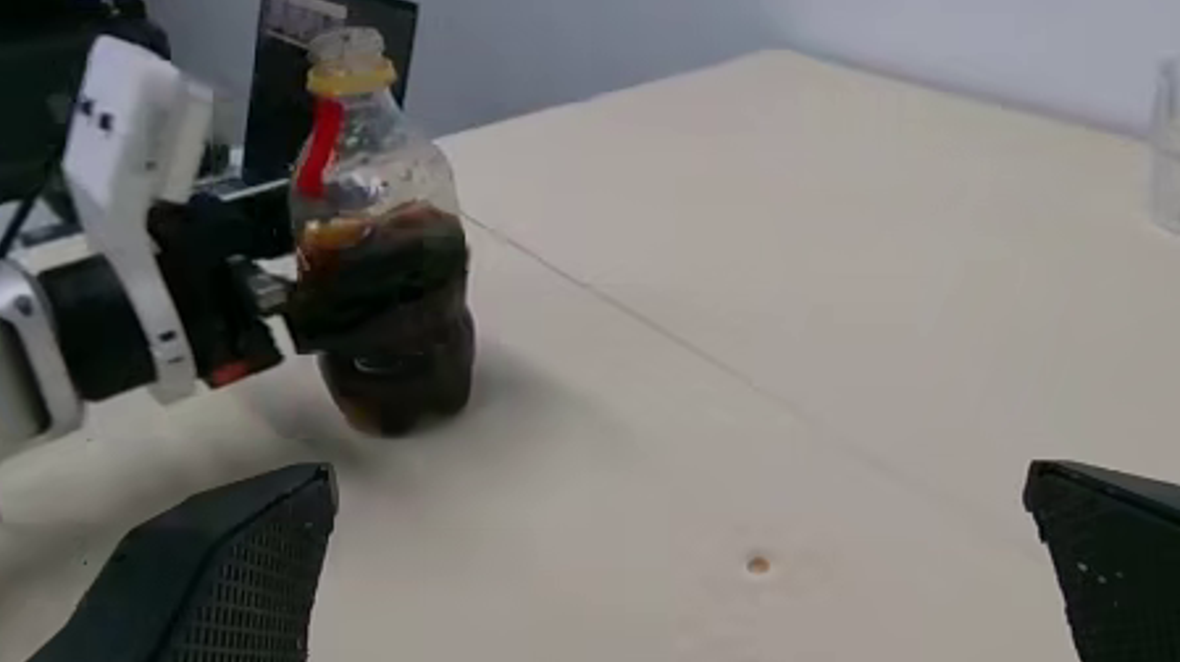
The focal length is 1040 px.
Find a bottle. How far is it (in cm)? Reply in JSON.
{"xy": [377, 298], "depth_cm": 36.8}
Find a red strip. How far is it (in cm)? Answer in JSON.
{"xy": [324, 109], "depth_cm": 35.7}
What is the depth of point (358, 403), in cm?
39.2
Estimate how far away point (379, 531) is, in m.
0.344
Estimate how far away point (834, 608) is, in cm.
30.5
